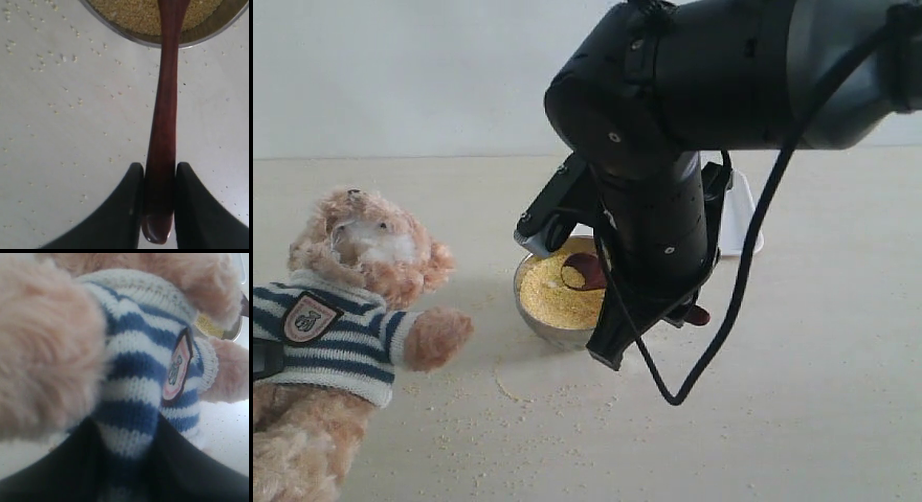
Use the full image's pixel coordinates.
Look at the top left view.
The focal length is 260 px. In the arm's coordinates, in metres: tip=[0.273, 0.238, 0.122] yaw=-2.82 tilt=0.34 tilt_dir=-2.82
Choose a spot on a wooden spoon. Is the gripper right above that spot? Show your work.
Wooden spoon: at (164, 103)
Spot straight below the gripper: (159, 181)
Offset right in the picture ≈ 0.003 m
Offset up in the picture ≈ 0.037 m
Picture right, in the arm's axes = (cos(yaw), sin(yaw)) = (cos(-2.82), sin(-2.82)) = (-0.949, -0.316)
Picture up, in the arm's axes = (-sin(yaw), cos(yaw)) = (0.316, -0.949)
Move = offset right × picture right + offset up × picture up = 0.003 × (-0.949, -0.316) + 0.037 × (0.316, -0.949) = (0.009, -0.036) m
Target = tip + move = (0.273, 0.238) + (0.009, -0.036) = (0.282, 0.202) m
Distance to move = √(0.009² + (-0.036)²) = 0.037 m
Lined up (within 0.02 m)? 0.037 ≥ 0.02, so no
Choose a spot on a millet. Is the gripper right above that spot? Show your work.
Millet: at (136, 12)
Spot straight below the gripper: (159, 181)
Offset right in the picture ≈ 0.011 m, ignoring height (the point only appears left of the landing spot because of the viewpoint)
Offset up in the picture ≈ 0.074 m
Picture right, in the arm's axes = (cos(yaw), sin(yaw)) = (cos(-2.82), sin(-2.82)) = (-0.949, -0.316)
Picture up, in the arm's axes = (-sin(yaw), cos(yaw)) = (0.316, -0.949)
Move = offset right × picture right + offset up × picture up = 0.011 × (-0.949, -0.316) + 0.074 × (0.316, -0.949) = (0.013, -0.074) m
Target = tip + move = (0.273, 0.238) + (0.013, -0.074) = (0.286, 0.164) m
Distance to move = √(0.013² + (-0.074)²) = 0.075 m
Lined up (within 0.02 m)? 0.075 ≥ 0.02, so no
